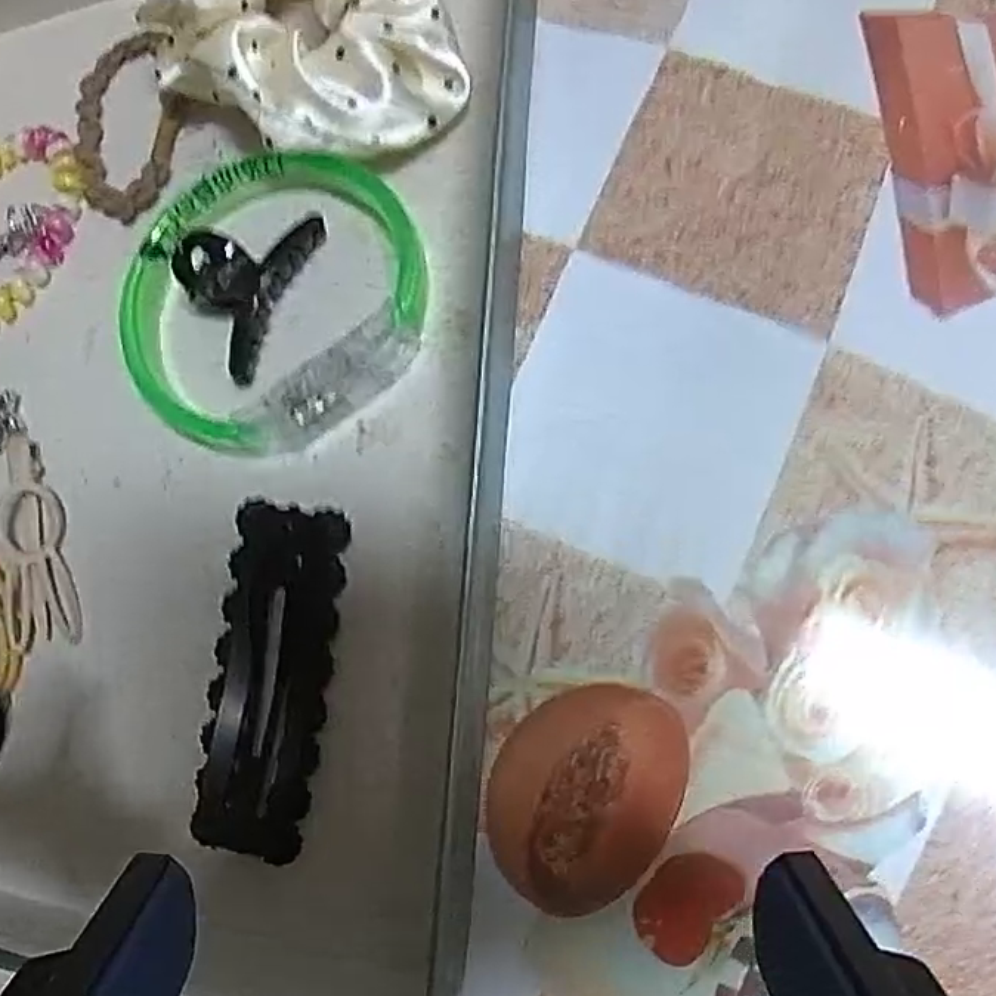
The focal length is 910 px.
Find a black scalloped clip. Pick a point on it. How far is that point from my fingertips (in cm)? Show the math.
Where the fingertips would meet: pixel (479, 885), depth ~ 12.9 cm
Black scalloped clip: pixel (260, 742), depth ~ 20.6 cm
Ahead = object depth - fingertip depth = 20.6 - 12.9 = 7.7 cm
Right of the fingertips ~ -5.0 cm
Down from the fingertips ~ -1.1 cm
Straight-line distance = sqrt(ahead**2 + right**2 + down**2) = sqrt(7.7**2 + (-5.0)**2 + (-1.1)**2) = 9.2 cm
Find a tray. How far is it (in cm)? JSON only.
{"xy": [343, 949], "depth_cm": 20.4}
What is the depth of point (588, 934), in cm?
19.6
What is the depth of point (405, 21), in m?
0.18
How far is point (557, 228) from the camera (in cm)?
20.3
